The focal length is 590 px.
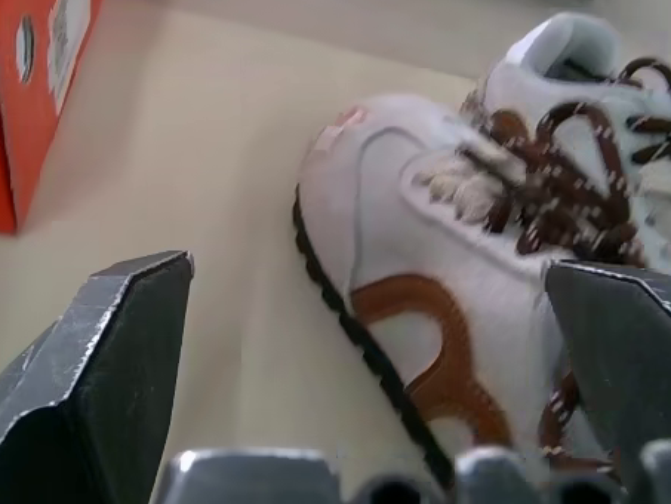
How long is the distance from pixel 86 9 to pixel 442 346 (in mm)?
166

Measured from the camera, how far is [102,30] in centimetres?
21.9

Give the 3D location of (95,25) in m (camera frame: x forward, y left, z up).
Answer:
(0.219, 0.092, 0.086)

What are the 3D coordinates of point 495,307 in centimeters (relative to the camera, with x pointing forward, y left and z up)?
(13.7, -3.7, -1.3)

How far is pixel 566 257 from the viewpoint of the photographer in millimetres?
127

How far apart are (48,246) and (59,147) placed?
0.040 meters

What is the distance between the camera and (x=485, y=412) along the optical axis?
0.444ft

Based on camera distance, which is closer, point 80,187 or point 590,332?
point 590,332

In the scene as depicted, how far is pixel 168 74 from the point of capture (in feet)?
0.695

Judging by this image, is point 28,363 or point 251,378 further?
point 251,378

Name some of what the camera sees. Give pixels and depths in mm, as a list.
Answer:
- shoes [516, 258]: 134 mm

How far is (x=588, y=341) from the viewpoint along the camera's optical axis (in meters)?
0.091

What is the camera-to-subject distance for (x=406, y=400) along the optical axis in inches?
5.85

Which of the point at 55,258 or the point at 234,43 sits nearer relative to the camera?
the point at 55,258

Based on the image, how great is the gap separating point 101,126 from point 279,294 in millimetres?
83

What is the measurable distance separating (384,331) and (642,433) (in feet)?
0.269

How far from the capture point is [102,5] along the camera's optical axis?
22.9 centimetres

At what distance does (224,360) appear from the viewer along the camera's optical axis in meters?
0.145
